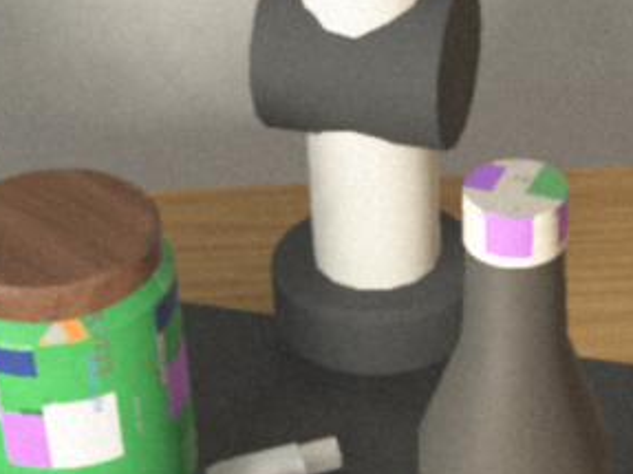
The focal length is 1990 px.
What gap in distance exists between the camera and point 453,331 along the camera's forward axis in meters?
0.86

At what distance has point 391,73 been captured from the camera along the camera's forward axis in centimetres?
78.2

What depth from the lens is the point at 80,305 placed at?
26.70 inches

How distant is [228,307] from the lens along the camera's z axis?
2.987 feet

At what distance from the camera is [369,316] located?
0.84 meters
